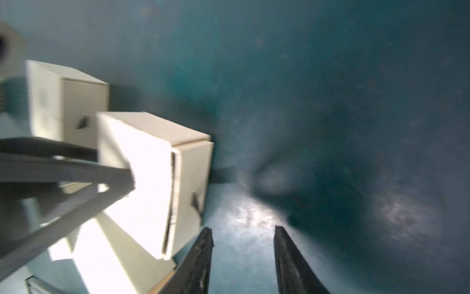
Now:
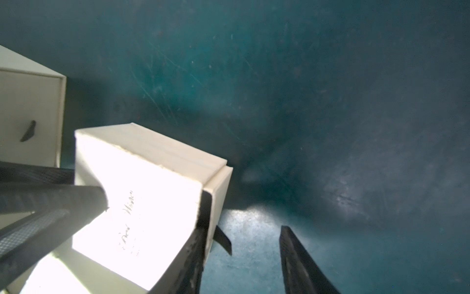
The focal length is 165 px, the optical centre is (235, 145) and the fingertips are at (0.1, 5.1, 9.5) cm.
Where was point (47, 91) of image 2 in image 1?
[95, 94]
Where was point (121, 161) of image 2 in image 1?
[123, 131]
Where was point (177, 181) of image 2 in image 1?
[154, 142]
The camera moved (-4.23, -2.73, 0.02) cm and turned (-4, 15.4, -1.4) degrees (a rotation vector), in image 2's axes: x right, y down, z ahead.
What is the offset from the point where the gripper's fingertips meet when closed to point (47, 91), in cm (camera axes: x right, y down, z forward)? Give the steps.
Match in image 1: (95, 94)
Lens distortion: small
Corrected for the turn = (95, 94) rotated by (4, -15.4, 1.4) degrees = (-12, 54)
Parallax in x = -12 - 47 = -59 px
Pixels from centre = -12 - 235 = -247 px
Depth = (focal length · move right - pixels from centre · move ahead) / parallax = (165 · (-4.23) - (-247) · 0.02) / (-59) = (-697.95 - (-4.94)) / (-59) = -693.01 / (-59) = 11.7 cm
Right of the camera ≈ -13.4 cm
Down from the camera ≈ -3.6 cm
Offset = (right, down, depth) - fingertips = (-13.4, -3.6, 11.7) - (0.1, 5.1, 9.5) = (-13.5, -8.7, 2.2) cm
Would closing now pinch that exact spot? no
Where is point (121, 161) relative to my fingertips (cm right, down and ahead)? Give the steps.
Match in image 1: (123, 131)
Lens distortion: small
Corrected for the turn = (123, 131) rotated by (4, -15.4, 1.4) degrees = (40, 110)
Parallax in x = 40 - 121 = -81 px
Pixels from centre = 40 - 235 = -195 px
Depth = (focal length · move right - pixels from centre · move ahead) / parallax = (165 · (-4.23) - (-195) · 0.02) / (-81) = (-697.95 - (-3.9)) / (-81) = -694.05 / (-81) = 8.6 cm
Right of the camera = (x - centre x) · depth / focal length = (121 - 235) · 8.6 / 165 = -5.9 cm
Down from the camera = (y - centre y) · depth / focal length = (161 - 145) · 8.6 / 165 = 0.8 cm
Offset = (right, down, depth) - fingertips = (-5.9, 0.8, 8.6) - (0.1, 5.1, 9.5) = (-6.0, -4.3, -0.9) cm
Would closing now pinch that exact spot? no
